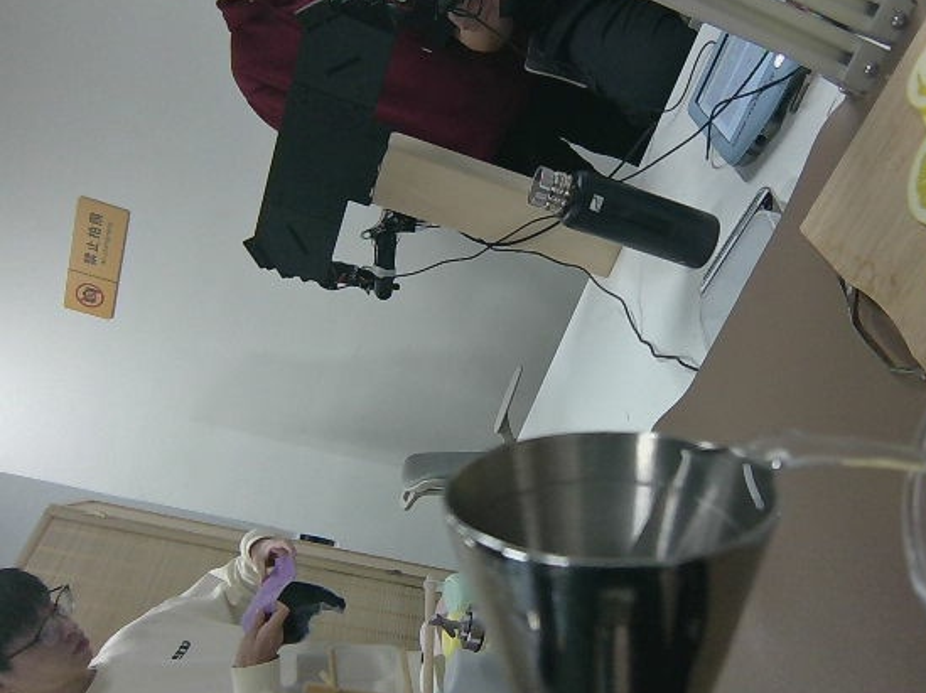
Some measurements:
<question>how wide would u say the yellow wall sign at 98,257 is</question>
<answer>16 centimetres</answer>
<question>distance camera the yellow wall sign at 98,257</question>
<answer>250 centimetres</answer>
